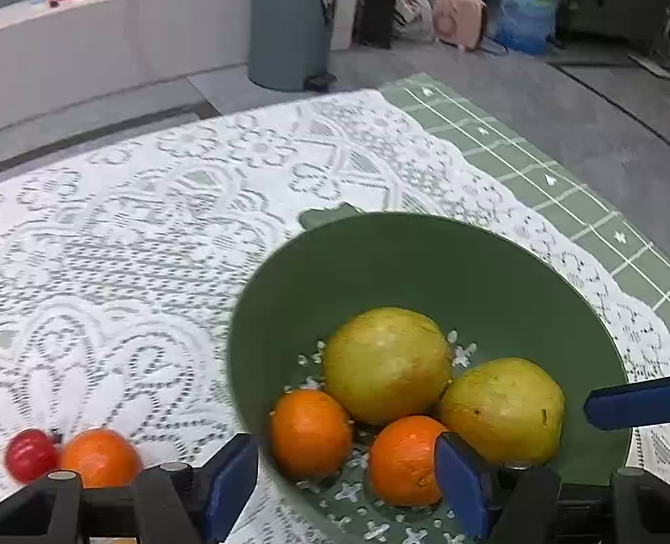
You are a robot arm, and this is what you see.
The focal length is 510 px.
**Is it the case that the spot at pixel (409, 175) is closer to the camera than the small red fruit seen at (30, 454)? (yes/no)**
No.

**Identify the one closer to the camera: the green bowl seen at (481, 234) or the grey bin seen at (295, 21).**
The green bowl.

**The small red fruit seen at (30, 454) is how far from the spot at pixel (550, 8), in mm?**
2431 mm.

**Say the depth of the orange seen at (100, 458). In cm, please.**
20.7 cm.

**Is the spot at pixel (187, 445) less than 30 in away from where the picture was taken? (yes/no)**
Yes.

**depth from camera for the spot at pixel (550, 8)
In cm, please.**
194.7 cm.

